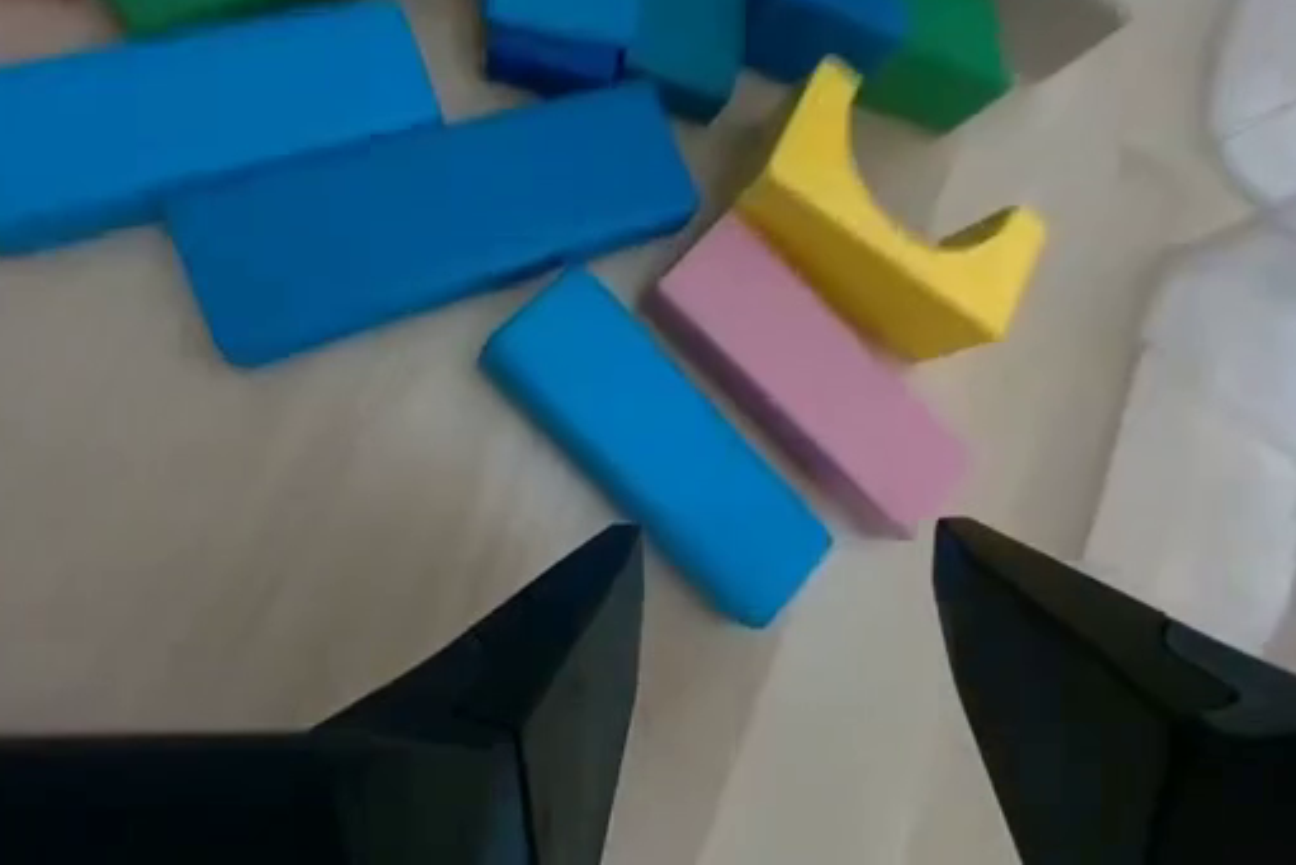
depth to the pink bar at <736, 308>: 6.4 inches.
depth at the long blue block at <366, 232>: 5.7 inches.
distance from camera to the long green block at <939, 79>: 7.1 inches.
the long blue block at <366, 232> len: 3.5 inches.
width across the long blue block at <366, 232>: 1.2 inches.
